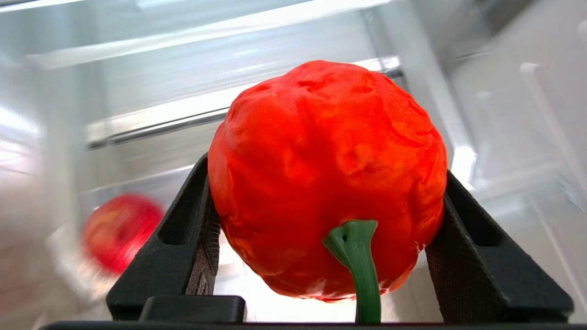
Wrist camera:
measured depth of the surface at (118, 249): 264 mm
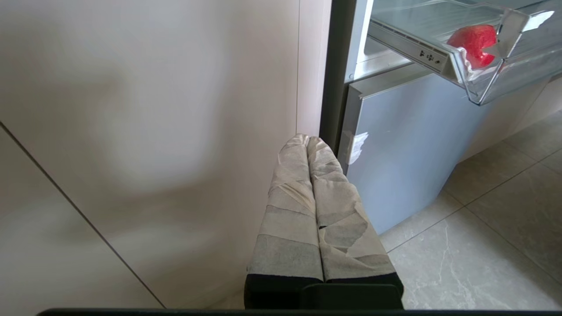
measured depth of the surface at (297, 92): 596 mm
